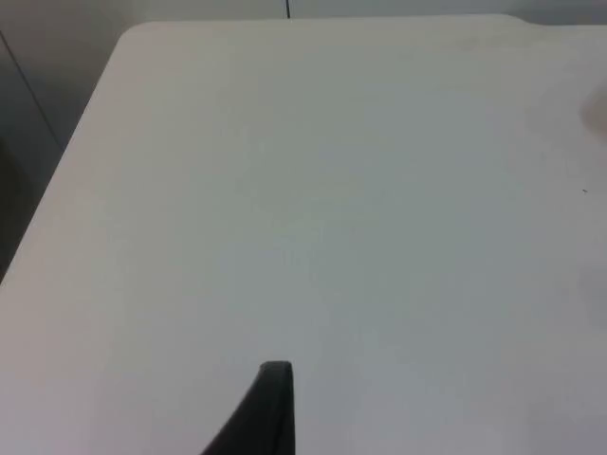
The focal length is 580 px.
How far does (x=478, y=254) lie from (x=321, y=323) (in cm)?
14.9

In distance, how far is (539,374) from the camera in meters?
0.421

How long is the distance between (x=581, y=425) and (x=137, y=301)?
34.3 centimetres

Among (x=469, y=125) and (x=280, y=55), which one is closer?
(x=469, y=125)

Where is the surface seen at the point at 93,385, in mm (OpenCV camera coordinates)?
(-157, 109, 432)

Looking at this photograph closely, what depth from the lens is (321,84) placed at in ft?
2.181

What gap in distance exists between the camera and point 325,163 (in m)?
0.578

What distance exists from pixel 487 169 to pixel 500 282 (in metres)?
0.134

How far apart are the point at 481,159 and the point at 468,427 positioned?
27.3 cm

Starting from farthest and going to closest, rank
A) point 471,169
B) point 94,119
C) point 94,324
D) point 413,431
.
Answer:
point 94,119 > point 471,169 > point 94,324 > point 413,431

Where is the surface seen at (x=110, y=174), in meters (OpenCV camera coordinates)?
(-0.196, -0.063, 0.583)

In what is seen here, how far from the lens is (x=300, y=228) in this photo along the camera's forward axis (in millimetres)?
524

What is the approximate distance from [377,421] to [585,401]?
145 millimetres

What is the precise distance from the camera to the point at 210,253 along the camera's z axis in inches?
20.08

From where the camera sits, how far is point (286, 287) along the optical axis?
0.482m

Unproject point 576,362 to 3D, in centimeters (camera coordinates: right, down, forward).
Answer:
(19.6, 9.1, 42.7)

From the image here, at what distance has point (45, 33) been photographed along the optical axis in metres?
0.800

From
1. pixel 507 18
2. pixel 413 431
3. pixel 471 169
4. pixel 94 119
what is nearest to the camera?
pixel 413 431

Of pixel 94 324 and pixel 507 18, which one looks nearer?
pixel 94 324

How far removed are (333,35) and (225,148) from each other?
9.26 inches

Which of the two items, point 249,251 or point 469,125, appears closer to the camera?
point 249,251

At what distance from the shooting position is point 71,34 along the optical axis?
0.800 m

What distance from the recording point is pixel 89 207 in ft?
1.822
